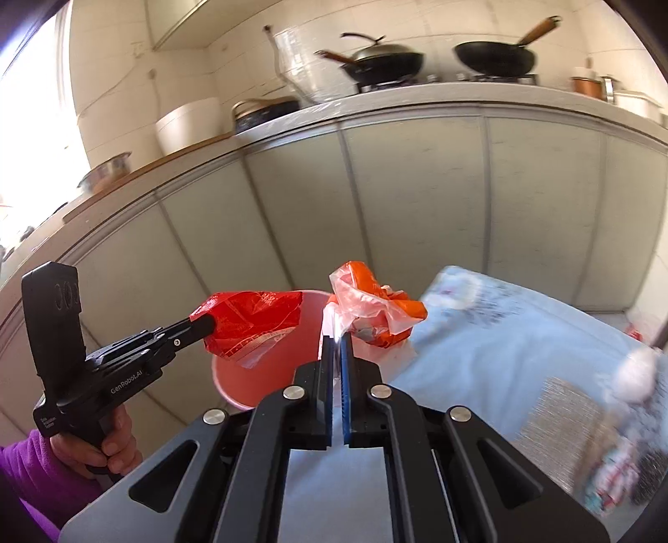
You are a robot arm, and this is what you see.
the pink bin at (259, 389) depth from viewpoint	42.0 cm.
the blue cloth at (500, 333) camera depth	27.0 cm.
depth reading for point (278, 173)	81.3 cm.
estimated depth of point (361, 288)	12.1 cm.
the blue cloth at (500, 333) → the pink bin at (259, 389) length	40.0 cm.
point (388, 91) range from camera	51.7 cm.
camera-to-point (464, 358) distance	26.2 cm.
distance between point (464, 358) and point (388, 91)	61.8 cm.
